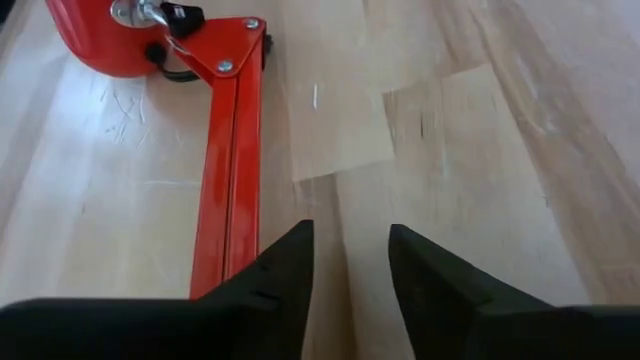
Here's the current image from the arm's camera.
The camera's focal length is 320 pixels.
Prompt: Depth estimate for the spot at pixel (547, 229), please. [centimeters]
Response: approx. 10.2 cm

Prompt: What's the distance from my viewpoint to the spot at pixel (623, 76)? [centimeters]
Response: approx. 11.3 cm

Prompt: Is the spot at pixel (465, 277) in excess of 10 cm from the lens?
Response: no

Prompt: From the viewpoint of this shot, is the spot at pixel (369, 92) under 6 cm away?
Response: no

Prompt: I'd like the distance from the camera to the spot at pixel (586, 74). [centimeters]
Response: approx. 11.8 cm

